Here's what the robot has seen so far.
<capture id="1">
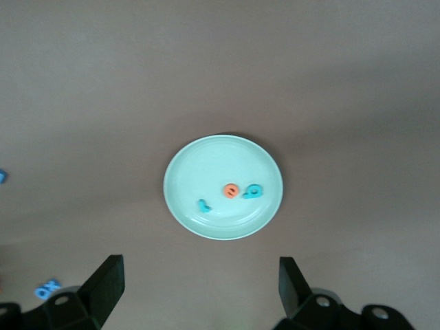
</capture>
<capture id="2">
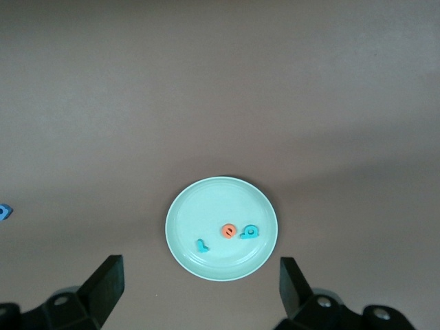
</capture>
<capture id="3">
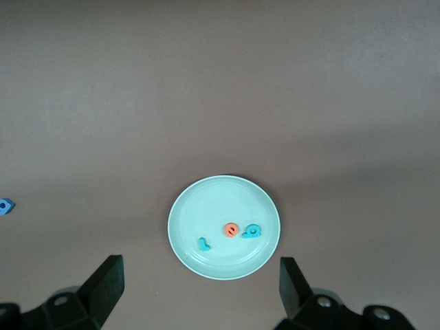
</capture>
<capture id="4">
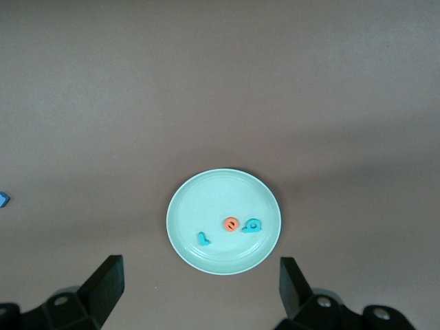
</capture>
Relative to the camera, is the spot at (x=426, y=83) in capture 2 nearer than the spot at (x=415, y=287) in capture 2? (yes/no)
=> Yes
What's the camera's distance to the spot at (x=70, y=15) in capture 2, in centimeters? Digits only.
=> 42.5
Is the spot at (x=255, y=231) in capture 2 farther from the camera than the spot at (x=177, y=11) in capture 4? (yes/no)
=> Yes
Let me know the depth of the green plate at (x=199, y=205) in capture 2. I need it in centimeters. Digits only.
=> 47.8
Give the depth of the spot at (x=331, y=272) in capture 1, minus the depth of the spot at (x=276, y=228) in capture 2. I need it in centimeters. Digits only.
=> 7.2
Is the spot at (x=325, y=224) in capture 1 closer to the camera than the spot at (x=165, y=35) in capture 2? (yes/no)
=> No
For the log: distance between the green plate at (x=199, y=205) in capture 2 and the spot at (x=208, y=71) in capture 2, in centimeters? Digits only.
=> 23.2
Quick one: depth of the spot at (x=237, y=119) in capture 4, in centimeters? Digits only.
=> 44.2
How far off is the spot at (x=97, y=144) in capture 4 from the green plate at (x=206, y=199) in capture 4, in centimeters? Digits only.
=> 21.1
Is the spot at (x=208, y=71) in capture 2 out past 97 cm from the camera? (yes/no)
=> No
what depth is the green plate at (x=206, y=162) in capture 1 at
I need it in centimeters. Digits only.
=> 44.7
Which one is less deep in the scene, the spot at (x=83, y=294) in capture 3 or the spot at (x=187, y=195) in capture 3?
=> spot at (x=83, y=294) in capture 3
